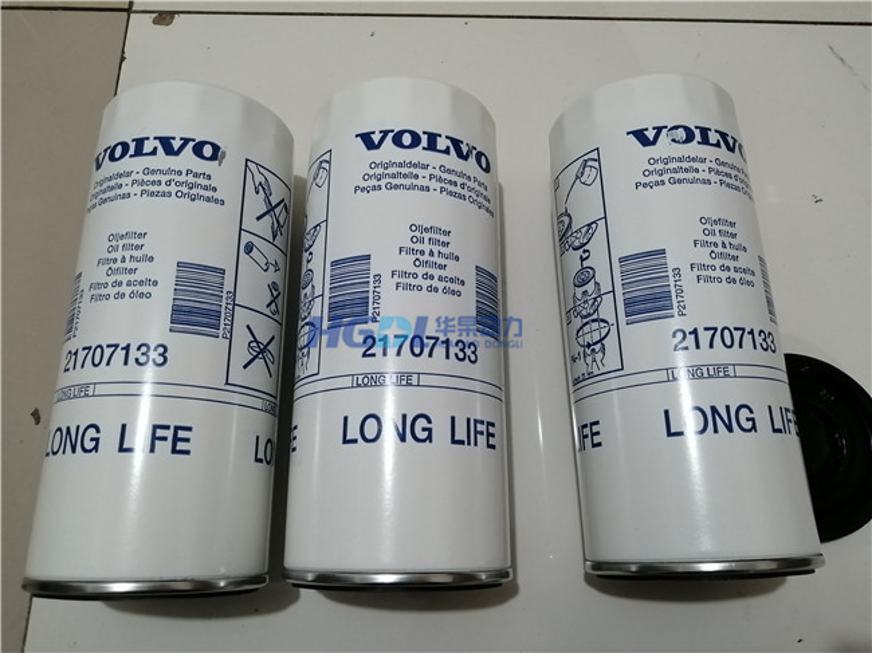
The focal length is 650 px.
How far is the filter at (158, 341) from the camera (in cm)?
35.8
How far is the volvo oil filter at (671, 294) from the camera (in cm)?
36.4
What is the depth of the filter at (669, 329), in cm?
36.4
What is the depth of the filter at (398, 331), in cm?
36.6
